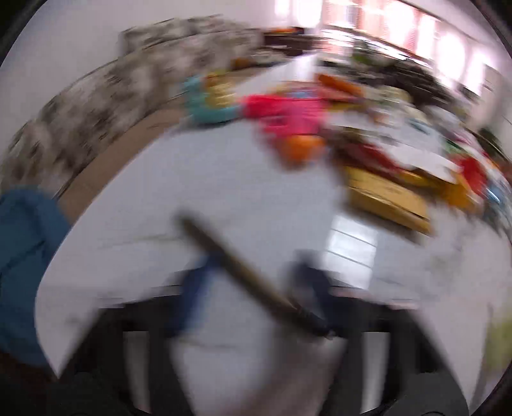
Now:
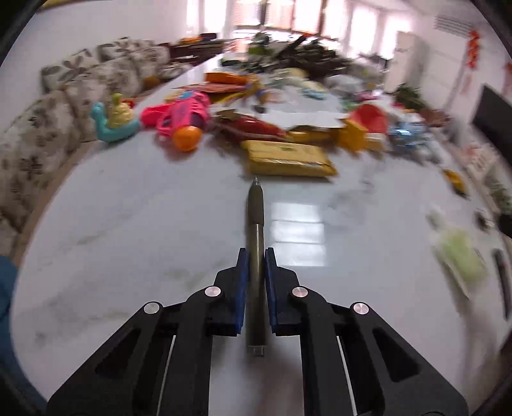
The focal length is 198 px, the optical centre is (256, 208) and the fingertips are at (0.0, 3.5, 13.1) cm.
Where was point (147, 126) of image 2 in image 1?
[247, 117]
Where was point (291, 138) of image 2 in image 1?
[402, 177]
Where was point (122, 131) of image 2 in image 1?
[218, 115]
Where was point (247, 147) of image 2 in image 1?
[353, 174]
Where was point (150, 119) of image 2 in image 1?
[252, 110]
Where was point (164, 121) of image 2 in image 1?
[272, 117]
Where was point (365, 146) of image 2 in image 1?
[461, 204]
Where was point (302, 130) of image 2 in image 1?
[416, 173]
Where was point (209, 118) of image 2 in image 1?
[325, 128]
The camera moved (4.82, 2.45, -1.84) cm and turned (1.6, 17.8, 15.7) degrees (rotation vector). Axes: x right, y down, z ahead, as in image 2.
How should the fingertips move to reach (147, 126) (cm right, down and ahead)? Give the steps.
In image 1: (247, 117)
Lens distortion: too large to triangulate
Estimated depth ≈ 25.2 cm
Right of the camera ≈ -16.7 cm
Down from the camera ≈ -12.6 cm
From the fingertips = (right, down, depth) - fingertips = (-16.7, -12.6, 25.2) - (0.0, 3.5, 13.1) = (-16.7, -16.1, 12.1) cm
Between the fingers? no
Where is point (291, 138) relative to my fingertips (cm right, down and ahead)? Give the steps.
In image 1: (402, 177)
Lens distortion: too large to triangulate
Estimated depth ≈ 22.5 cm
Right of the camera ≈ 4.2 cm
Down from the camera ≈ -8.5 cm
From the fingertips = (right, down, depth) - fingertips = (4.2, -8.5, 22.5) - (0.0, 3.5, 13.1) = (4.2, -12.0, 9.4) cm
Between the fingers? no
